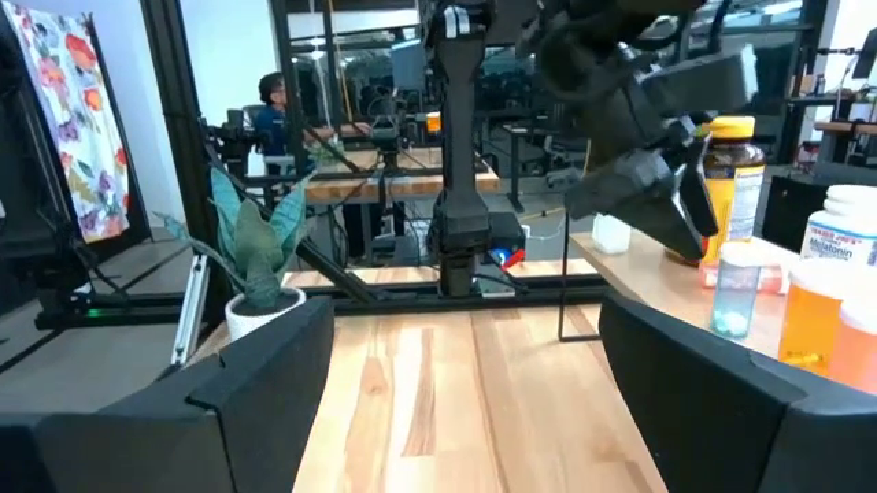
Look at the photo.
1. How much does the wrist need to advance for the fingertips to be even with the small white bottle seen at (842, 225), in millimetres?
231 mm
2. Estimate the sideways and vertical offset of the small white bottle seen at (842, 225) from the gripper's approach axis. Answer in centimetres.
right by 30.5 cm, down by 5.1 cm
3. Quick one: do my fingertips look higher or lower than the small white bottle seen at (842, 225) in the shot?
lower
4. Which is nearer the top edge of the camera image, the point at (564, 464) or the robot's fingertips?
the robot's fingertips
